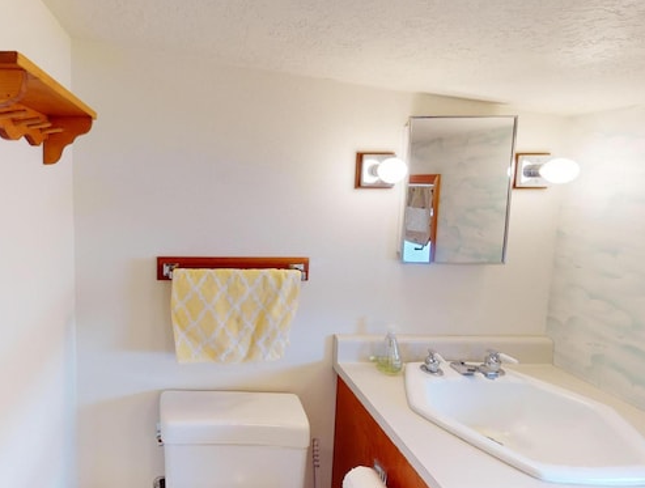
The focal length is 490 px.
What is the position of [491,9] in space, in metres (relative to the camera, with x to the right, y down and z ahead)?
(0.37, -0.52, 1.12)

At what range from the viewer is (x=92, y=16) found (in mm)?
1432

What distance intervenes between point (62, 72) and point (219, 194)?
63cm

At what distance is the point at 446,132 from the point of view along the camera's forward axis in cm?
187

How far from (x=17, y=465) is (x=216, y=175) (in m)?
1.08

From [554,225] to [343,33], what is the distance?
121cm

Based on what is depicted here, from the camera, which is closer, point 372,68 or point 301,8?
point 301,8

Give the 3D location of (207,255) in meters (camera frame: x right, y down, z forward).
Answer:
(-0.43, 0.04, 1.83)

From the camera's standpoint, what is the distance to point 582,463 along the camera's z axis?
4.80 ft

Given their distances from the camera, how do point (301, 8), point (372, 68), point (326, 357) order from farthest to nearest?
point (326, 357)
point (372, 68)
point (301, 8)

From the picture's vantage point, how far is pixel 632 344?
1.65 meters

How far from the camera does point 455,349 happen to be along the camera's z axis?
1970 mm

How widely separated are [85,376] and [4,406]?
72 centimetres

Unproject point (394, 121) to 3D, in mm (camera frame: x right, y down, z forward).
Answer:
(272, -464, 1897)

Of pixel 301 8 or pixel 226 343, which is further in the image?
pixel 226 343

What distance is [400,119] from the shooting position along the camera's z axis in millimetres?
1899

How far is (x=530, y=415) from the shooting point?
67.1 inches

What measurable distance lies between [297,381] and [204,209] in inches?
30.0

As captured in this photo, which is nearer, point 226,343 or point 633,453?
point 633,453

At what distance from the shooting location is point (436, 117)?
1880 millimetres

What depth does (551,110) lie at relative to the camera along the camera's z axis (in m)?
1.93

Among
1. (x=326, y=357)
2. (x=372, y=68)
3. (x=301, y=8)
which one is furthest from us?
(x=326, y=357)

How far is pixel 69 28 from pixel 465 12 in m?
1.20
